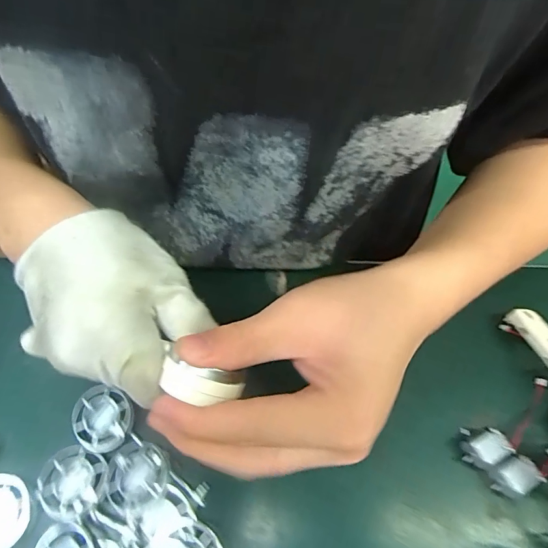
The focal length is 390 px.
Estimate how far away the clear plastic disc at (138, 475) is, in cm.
23.5
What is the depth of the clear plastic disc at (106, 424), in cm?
25.6
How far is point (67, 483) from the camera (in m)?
0.234
